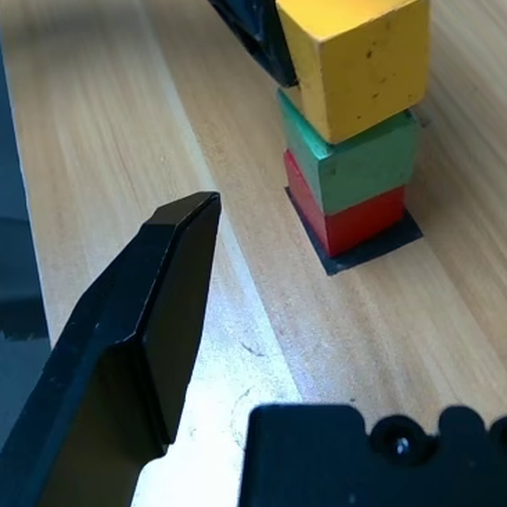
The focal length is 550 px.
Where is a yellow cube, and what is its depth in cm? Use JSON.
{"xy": [353, 14], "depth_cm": 16.3}
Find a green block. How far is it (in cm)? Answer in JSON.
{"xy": [351, 172], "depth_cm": 20.9}
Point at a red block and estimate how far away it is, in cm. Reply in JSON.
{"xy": [344, 229], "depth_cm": 24.1}
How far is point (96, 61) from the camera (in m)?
0.342
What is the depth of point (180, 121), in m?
0.310
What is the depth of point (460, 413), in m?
0.063
